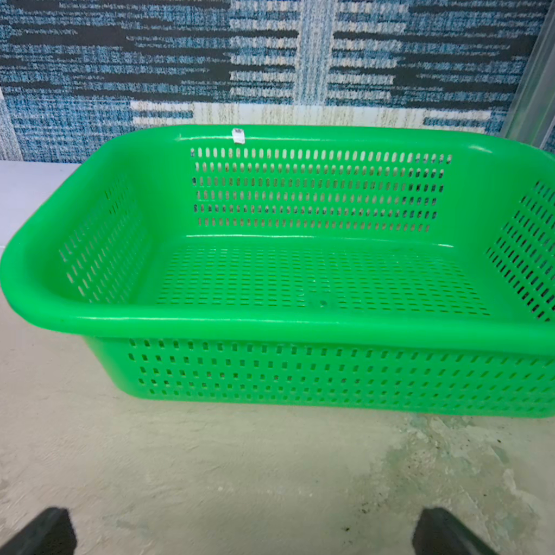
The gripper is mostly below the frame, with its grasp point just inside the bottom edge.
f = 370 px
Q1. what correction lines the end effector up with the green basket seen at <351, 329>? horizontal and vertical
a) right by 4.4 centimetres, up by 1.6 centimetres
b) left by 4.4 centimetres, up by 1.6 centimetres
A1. a) right by 4.4 centimetres, up by 1.6 centimetres

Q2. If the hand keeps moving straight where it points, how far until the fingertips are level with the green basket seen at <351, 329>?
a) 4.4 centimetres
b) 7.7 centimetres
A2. b) 7.7 centimetres

